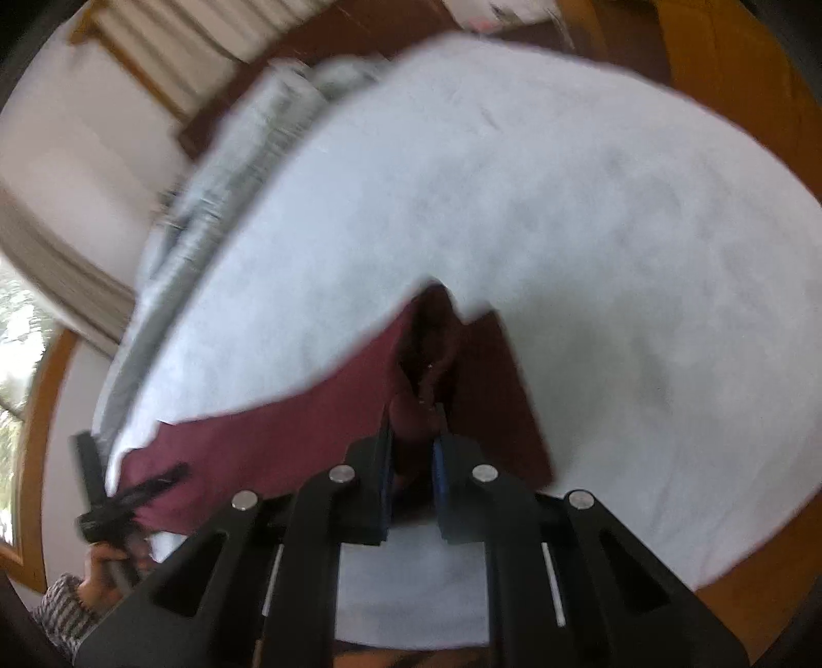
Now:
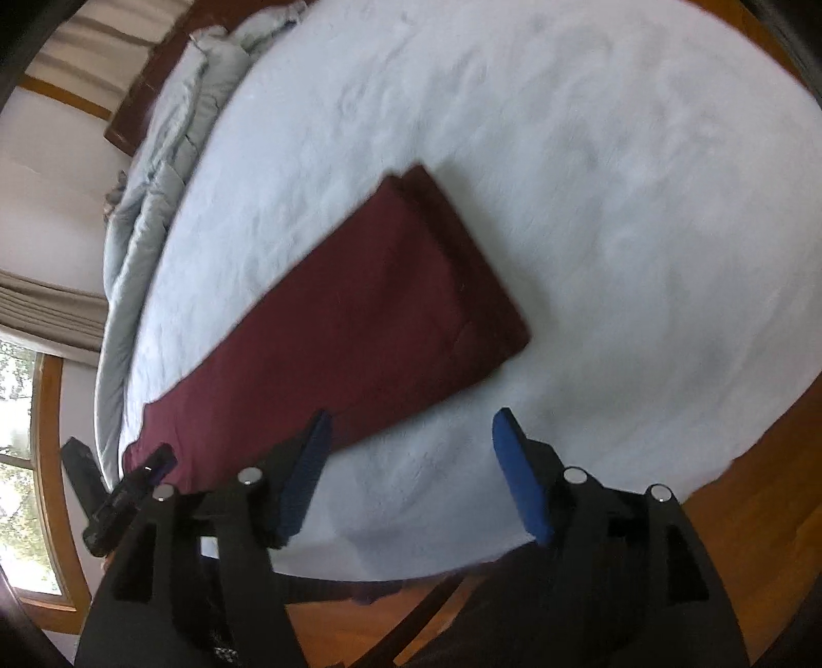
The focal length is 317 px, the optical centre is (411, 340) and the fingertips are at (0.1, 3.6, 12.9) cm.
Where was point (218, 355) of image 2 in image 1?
[257, 414]
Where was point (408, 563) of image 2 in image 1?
[411, 637]
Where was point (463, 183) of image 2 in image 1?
[525, 332]
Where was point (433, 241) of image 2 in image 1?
[490, 383]
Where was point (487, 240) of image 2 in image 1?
[538, 398]
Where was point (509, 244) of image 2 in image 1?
[556, 407]
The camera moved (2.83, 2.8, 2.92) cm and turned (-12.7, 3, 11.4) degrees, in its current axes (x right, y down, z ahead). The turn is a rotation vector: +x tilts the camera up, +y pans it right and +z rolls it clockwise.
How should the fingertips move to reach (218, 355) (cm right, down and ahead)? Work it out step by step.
In image 1: (257, 414)
Lens distortion: too large to triangulate
Estimated depth: about 28.8 cm
Right of the camera: about -20.3 cm
Down from the camera: about 1.5 cm
Offset = (right, down, depth) - fingertips = (-20.3, 1.5, 28.8) - (0.1, 3.6, 12.9) = (-20.4, -2.1, 15.9) cm
Would the fingertips close on that exact spot? no
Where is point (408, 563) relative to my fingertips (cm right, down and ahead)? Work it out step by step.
In image 1: (411, 637)
Lens distortion: too large to triangulate
Estimated depth: about 14.5 cm
Right of the camera: about -0.2 cm
Down from the camera: about 12.5 cm
Offset = (right, down, depth) - fingertips = (-0.2, 12.5, 14.5) - (0.1, 3.6, 12.9) = (-0.3, 8.9, 1.6) cm
Would the fingertips close on that exact spot? no
